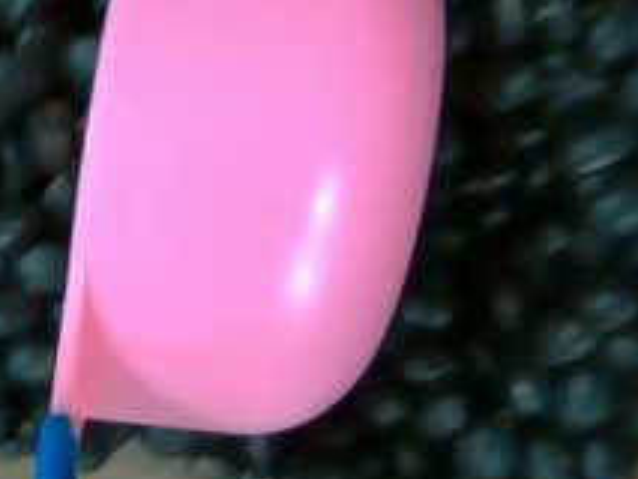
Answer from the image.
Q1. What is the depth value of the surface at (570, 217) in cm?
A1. 16.1 cm.

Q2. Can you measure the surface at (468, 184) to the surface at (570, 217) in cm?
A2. 1.6 cm.

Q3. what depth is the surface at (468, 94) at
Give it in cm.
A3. 15.5 cm.

